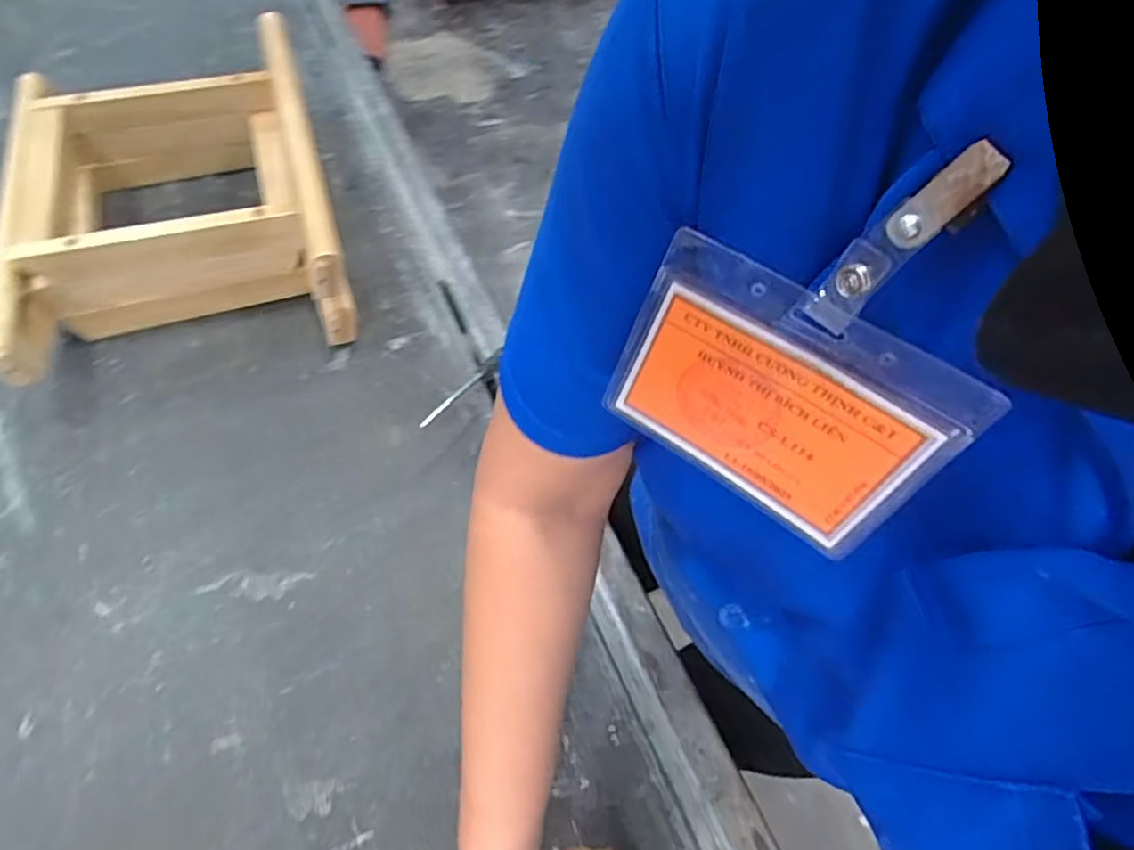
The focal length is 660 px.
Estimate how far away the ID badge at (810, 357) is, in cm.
20.3
